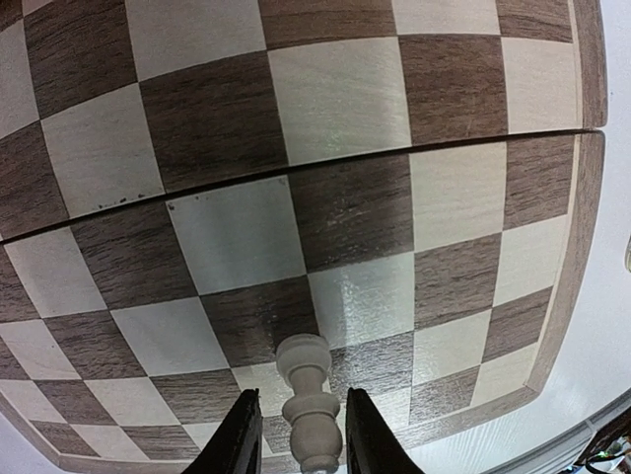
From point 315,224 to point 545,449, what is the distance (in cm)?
35.8

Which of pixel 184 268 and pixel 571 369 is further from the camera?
pixel 571 369

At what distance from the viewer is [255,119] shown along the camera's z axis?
73 mm

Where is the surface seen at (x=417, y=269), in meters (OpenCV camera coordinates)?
(0.032, 0.011, 0.093)

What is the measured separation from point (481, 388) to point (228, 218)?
12.8cm

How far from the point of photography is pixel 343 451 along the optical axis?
0.444ft

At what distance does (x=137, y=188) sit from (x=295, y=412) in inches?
2.70

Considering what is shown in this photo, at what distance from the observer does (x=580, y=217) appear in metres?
0.094

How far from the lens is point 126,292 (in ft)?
0.285

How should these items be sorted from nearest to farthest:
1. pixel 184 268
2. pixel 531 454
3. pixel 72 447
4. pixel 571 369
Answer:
pixel 184 268, pixel 72 447, pixel 571 369, pixel 531 454

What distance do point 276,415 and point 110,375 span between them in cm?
6.3

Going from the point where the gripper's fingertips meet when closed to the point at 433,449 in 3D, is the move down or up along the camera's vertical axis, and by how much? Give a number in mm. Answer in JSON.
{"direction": "down", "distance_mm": 96}

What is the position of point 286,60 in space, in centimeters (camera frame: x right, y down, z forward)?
(-0.4, -3.8, 6.8)

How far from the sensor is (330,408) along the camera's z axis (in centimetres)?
7.7

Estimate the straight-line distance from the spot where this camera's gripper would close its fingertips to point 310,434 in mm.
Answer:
24

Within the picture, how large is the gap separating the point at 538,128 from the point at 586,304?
0.465 feet

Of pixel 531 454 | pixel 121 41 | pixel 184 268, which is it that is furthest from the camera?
pixel 531 454

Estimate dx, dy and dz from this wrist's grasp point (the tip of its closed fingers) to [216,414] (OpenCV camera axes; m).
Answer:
(-0.034, 0.016, 0.018)

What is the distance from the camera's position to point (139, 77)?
6.6 centimetres

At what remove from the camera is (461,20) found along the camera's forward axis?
67mm

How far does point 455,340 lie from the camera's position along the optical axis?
4.25 inches

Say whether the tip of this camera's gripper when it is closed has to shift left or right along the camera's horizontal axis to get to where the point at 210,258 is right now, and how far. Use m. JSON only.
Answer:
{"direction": "left", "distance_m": 0.025}

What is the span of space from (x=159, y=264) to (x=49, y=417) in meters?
0.115

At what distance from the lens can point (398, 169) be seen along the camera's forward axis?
8.1 cm

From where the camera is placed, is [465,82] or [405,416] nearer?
[465,82]

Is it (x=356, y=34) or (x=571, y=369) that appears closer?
(x=356, y=34)

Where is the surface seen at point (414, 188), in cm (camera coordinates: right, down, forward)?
(2.8, -1.1, 8.3)
